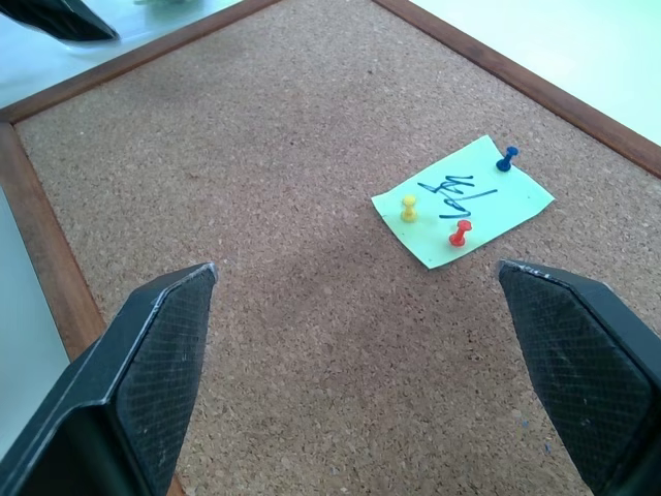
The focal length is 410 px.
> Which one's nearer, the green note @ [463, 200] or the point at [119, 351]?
The point at [119, 351] sits closer.
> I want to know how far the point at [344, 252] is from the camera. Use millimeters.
I'd say 200 mm.
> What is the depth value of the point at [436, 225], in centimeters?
That's 20.2 cm.
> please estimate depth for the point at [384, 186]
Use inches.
About 8.6 in.
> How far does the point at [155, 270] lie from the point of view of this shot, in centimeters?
I'd estimate 20.2 cm.
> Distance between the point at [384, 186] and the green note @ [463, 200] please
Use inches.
Roughly 1.6 in.
